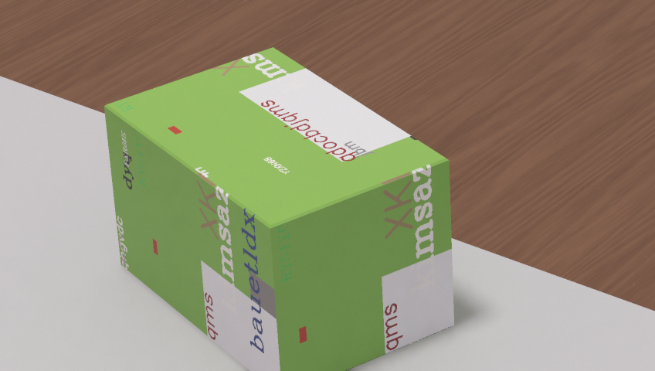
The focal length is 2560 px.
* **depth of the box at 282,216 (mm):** 870
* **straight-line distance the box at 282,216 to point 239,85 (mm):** 99
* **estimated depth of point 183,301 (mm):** 944
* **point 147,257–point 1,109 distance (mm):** 170
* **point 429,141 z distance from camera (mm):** 3025
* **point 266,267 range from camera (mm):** 876
